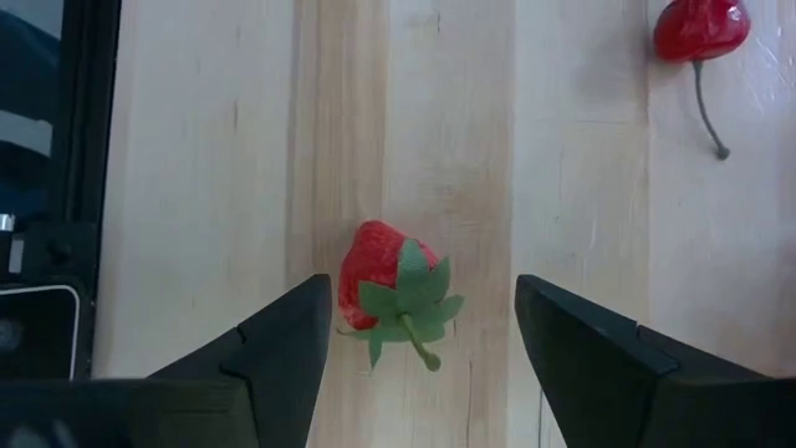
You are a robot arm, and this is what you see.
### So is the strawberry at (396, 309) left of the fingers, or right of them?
left

